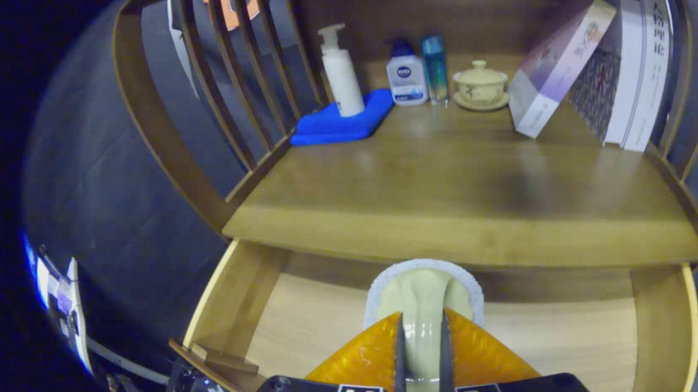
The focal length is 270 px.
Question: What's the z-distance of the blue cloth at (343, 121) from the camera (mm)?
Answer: 399 mm

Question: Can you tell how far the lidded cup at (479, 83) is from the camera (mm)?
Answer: 310 mm

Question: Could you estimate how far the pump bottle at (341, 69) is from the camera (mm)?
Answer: 392 mm

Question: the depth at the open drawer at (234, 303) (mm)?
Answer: 296 mm

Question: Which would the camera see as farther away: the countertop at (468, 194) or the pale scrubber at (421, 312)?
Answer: The countertop

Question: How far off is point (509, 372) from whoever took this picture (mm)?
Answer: 60 mm

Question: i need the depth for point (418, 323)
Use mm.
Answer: 116 mm

